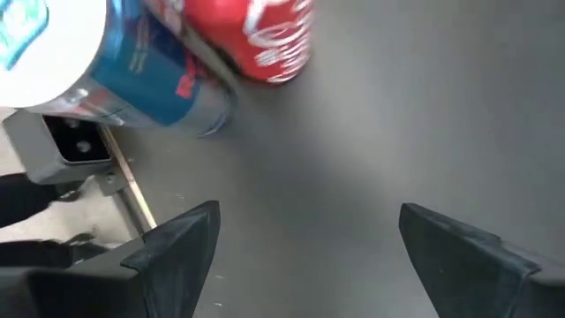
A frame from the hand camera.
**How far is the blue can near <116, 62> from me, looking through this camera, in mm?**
88

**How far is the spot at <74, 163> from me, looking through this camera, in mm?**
178

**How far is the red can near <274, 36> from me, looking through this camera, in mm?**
122

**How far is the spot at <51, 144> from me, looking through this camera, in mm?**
169

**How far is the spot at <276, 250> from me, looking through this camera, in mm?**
211

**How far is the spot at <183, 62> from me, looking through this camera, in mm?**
126

